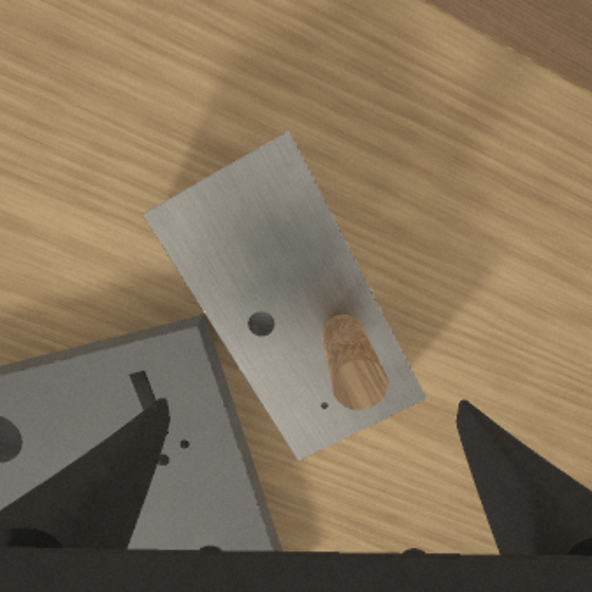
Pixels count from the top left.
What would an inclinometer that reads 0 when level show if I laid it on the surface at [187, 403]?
0 deg
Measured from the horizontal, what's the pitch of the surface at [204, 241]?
0 deg
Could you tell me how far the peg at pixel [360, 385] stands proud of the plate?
5.6 centimeters
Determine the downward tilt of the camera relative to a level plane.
74 deg
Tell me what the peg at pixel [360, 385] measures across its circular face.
2.2 centimeters
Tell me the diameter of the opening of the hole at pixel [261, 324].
1.4 centimeters
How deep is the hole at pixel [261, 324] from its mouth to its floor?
1.4 centimeters
